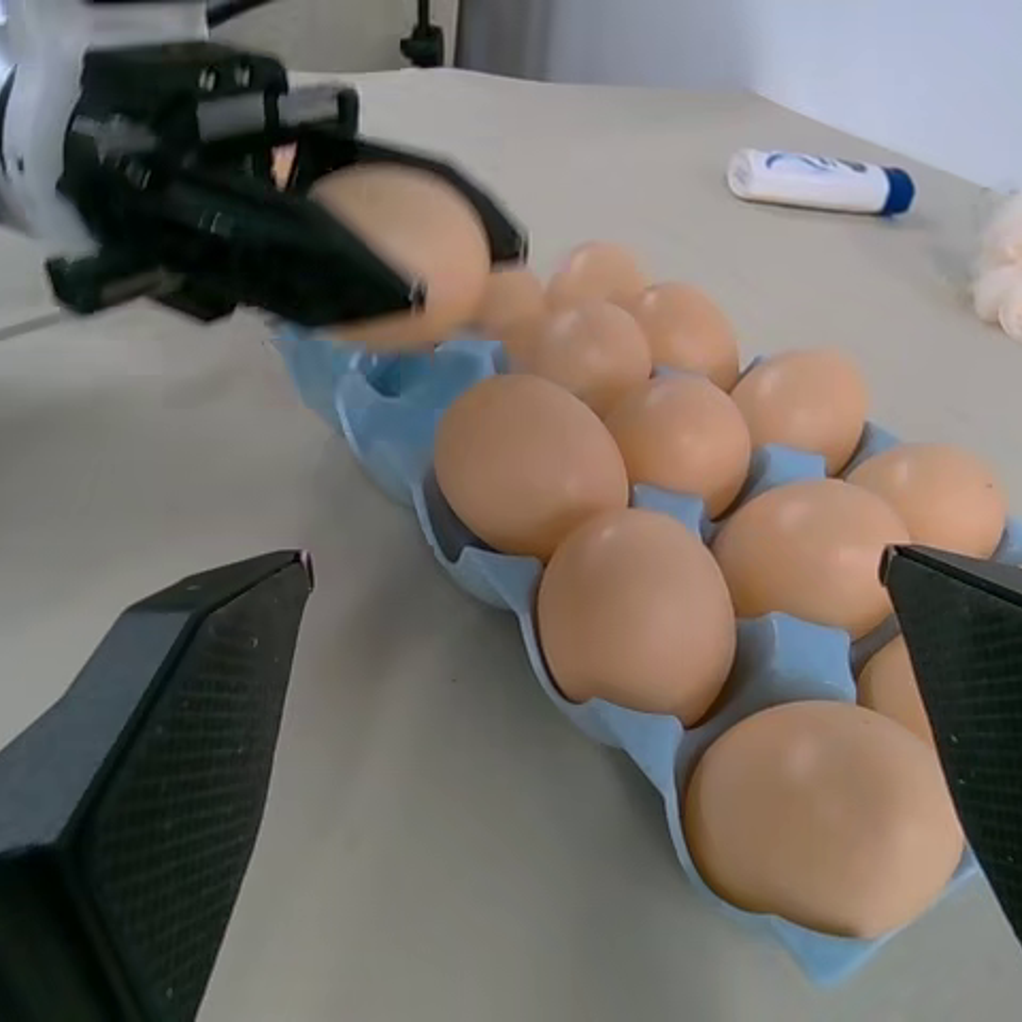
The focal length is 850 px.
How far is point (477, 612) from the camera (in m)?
0.223
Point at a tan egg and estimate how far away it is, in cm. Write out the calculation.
Position in the image: (818, 810)
Opposite edges: (795, 922), (857, 707)
Span in the image = sqrt((857 - 795)^2 + (922 - 707)^2) = 224 px
Physical span: about 3.9 cm
Distance = focal length * physical span / span in the image = 850 * 3.9 / 224 = 14.8 cm
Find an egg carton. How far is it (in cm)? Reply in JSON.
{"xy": [388, 403], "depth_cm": 25.3}
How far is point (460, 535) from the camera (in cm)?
20.4
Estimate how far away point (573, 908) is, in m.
0.160
